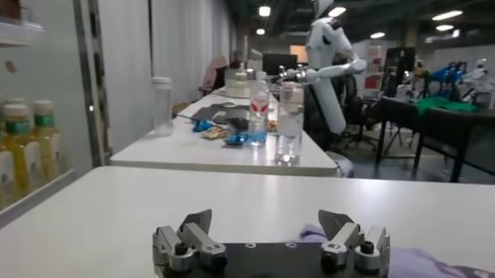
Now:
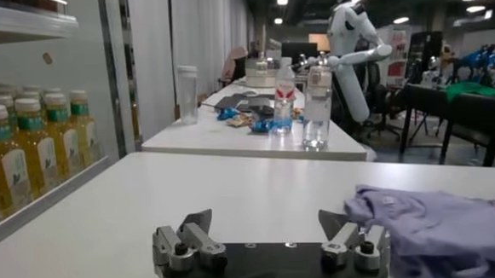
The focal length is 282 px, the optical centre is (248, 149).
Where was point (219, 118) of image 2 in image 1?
[194, 129]
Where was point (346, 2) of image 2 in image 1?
[323, 18]
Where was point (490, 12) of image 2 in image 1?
[457, 31]
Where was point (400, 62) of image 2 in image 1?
[376, 75]
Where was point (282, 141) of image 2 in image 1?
[255, 154]
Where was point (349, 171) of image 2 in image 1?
[319, 187]
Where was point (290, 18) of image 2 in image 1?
[272, 29]
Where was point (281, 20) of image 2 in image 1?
[263, 31]
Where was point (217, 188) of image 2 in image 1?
[184, 205]
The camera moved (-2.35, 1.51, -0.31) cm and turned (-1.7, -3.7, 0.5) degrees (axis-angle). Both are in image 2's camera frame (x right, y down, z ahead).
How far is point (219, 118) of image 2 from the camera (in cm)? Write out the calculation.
Same point in image 1: (194, 129)
Lens distortion: small
With the camera's turn undone = (194, 129) rotated by (1.7, 3.7, -0.5) degrees = (212, 121)
Shift in x = 212 - 219 = -7 px, too small to triangulate
Estimated depth ≈ 103.5 cm
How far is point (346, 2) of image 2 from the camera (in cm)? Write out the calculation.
Same point in image 1: (323, 18)
Lens distortion: small
With the camera's turn undone = (323, 18) rotated by (1.7, 3.7, -0.5) degrees = (343, 4)
Shift in x = 343 - 346 = -3 px, too small to triangulate
Estimated depth ≈ 204.8 cm
